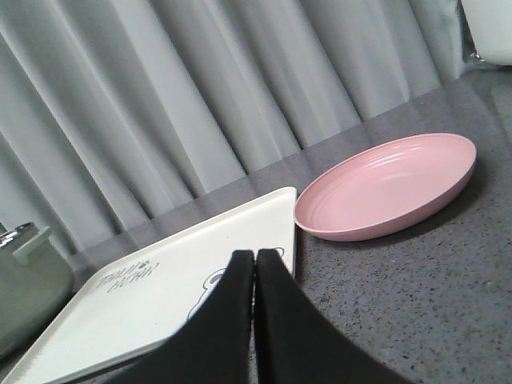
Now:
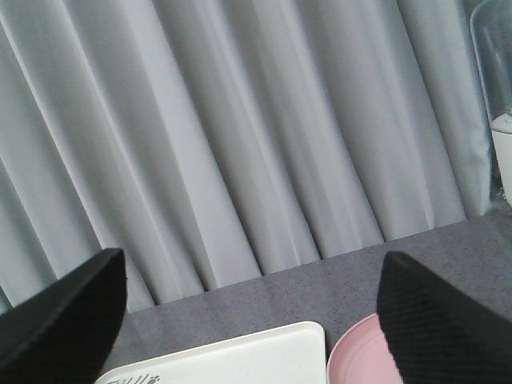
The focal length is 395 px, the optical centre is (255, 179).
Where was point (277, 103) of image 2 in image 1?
out of view
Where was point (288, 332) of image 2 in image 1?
[266, 201]
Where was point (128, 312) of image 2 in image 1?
[124, 230]
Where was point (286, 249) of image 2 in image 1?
[267, 145]
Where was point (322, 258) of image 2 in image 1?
[303, 148]
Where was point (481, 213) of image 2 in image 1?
[456, 76]
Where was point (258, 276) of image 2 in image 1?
[243, 176]
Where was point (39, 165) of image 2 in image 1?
[13, 93]
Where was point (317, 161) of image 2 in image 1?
[285, 48]
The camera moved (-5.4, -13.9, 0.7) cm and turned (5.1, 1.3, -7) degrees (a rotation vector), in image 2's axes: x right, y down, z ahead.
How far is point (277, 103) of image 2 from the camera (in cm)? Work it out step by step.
In image 1: out of view, so can't triangulate
Estimated depth: about 75.2 cm
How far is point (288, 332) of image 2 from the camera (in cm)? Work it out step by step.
In image 1: (266, 201)
Lens distortion: small
With the camera's turn undone = (266, 201) rotated by (-5.1, -1.3, 7) degrees = (252, 237)
Parallax in y = 237 - 332 = -95 px
Pixels from centre = 237 - 179 = 58 px
Depth = (focal length * move down - pixels from centre * move ahead) / parallax = (395 * (-13.9) - 58 * 0.7) / (-95) = (-5490.5 - 40.6) / (-95) = -5531.1 / (-95) = 58.2 cm
